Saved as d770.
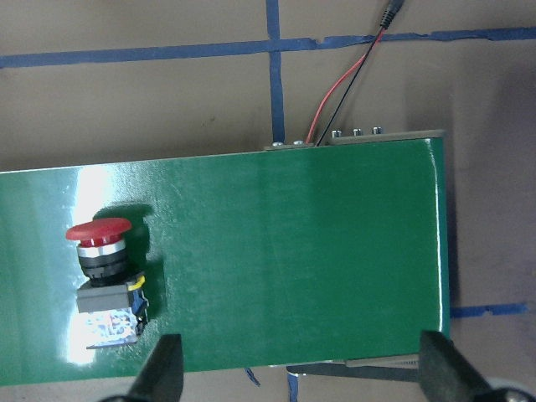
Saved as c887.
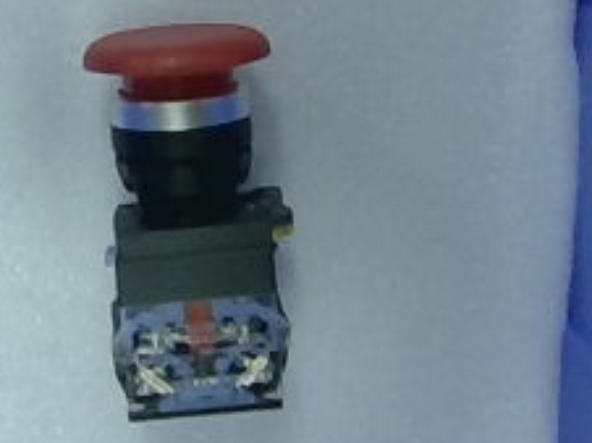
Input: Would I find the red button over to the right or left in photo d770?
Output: Left
